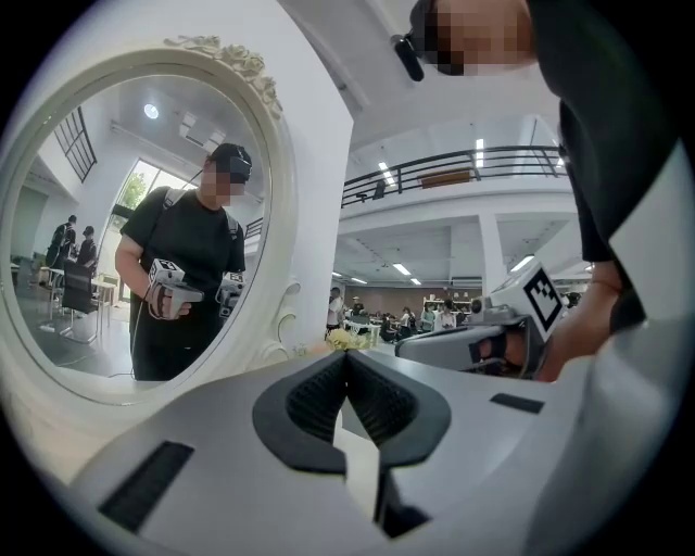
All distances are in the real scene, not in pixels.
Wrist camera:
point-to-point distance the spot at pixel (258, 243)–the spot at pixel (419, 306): 4.94 meters
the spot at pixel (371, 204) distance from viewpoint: 2.91 meters
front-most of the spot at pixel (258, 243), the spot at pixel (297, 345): the spot at pixel (258, 243)
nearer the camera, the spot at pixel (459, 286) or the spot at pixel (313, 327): the spot at pixel (313, 327)
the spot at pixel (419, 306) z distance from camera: 4.53 meters
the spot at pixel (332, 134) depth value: 0.49 meters
